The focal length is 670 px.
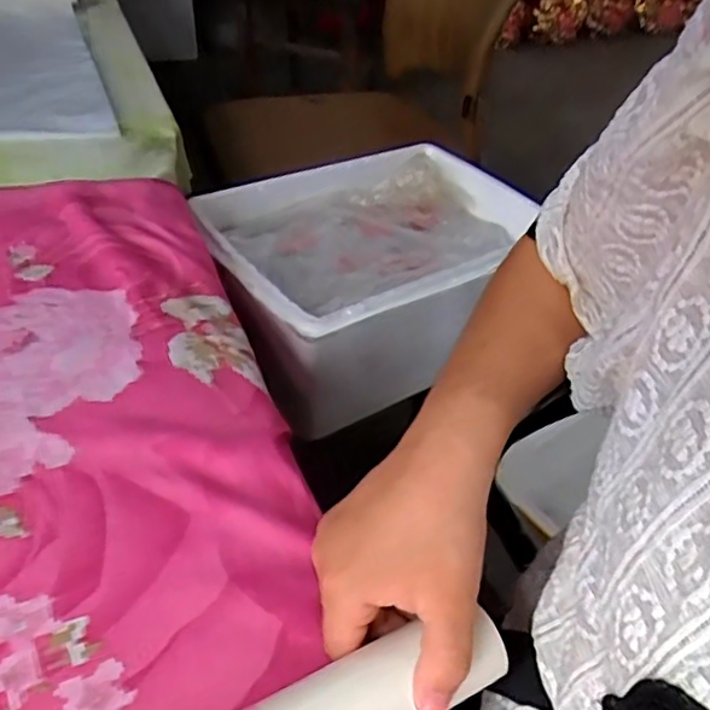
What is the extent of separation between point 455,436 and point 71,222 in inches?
16.98

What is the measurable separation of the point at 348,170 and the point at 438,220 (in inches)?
5.03

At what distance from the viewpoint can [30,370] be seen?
460 mm

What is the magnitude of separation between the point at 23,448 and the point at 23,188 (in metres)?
0.319

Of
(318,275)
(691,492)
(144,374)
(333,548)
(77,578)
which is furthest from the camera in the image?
(318,275)

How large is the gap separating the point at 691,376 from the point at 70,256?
0.488 metres

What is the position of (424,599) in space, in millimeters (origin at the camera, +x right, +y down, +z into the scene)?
(29, 102, 282)

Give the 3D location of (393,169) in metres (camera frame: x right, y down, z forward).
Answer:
(0.048, -0.233, 0.847)

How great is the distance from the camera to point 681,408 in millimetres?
233

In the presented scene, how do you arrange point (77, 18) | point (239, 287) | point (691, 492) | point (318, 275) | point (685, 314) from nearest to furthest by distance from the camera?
point (691, 492) < point (685, 314) < point (239, 287) < point (318, 275) < point (77, 18)

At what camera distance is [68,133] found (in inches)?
28.30

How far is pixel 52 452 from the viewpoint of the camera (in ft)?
1.339

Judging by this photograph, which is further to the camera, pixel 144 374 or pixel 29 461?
pixel 144 374

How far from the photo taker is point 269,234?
30.34 inches

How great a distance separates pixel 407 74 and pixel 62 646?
1.174 metres

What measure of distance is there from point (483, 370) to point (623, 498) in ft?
0.329

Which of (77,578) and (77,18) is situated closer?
(77,578)

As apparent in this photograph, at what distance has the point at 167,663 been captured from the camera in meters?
0.320

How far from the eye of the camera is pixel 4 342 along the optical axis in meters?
0.482

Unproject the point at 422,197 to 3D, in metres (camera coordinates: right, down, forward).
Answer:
(0.085, -0.199, 0.851)

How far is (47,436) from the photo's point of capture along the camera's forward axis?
0.416 m

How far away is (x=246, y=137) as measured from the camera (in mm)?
1255

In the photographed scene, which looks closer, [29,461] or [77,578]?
[77,578]
